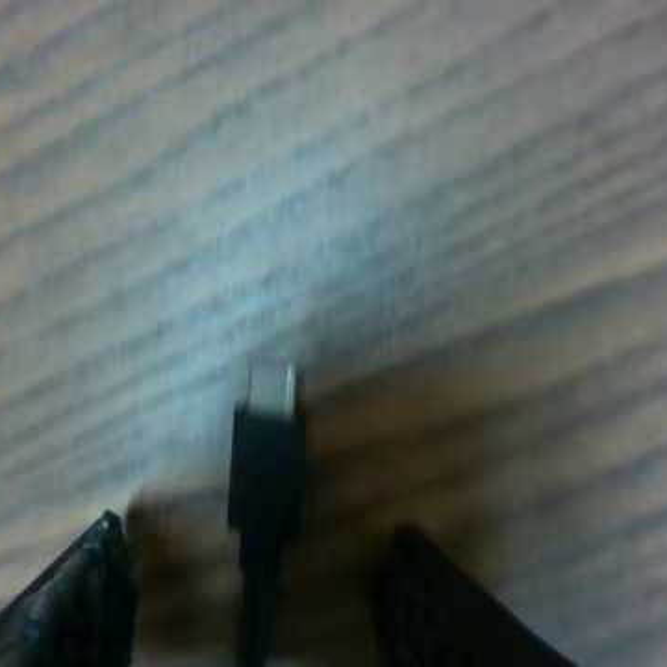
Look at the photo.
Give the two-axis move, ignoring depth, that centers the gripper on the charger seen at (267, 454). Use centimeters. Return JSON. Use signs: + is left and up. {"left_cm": 0.0, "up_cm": 1.3}
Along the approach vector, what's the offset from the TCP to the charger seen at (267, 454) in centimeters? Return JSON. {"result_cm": 0.7}
